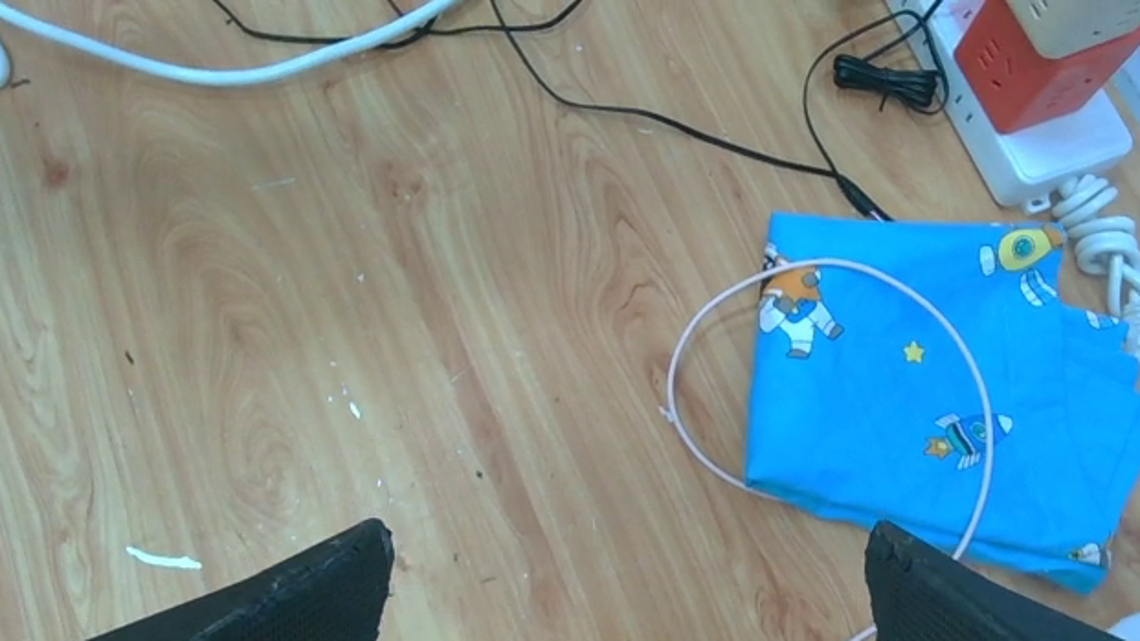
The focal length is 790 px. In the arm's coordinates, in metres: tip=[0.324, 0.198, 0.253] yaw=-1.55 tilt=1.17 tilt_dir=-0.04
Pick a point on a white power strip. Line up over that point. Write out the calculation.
White power strip: pixel (1072, 146)
Where the gripper would land: (568, 622)
Error right in the image ≈ 0.268 m
Error up in the image ≈ 0.259 m
Image right, in the arm's axes = (cos(yaw), sin(yaw)) = (cos(-1.55), sin(-1.55)) = (0.021, -1.000)
Image up, in the arm's axes = (-sin(yaw), cos(yaw)) = (1.000, 0.021)
Move = error right · image right + error up · image up = 0.268 · (0.021, -1.000) + 0.259 · (1.000, 0.021) = (0.265, -0.263) m
New position = tip + move = (0.324, 0.198) + (0.265, -0.263) = (0.589, -0.065) m
Distance to move = √(0.265² + (-0.263)²) = 0.373 m
Lined up already (within 0.02 m)? 0.373 ≥ 0.02, so no
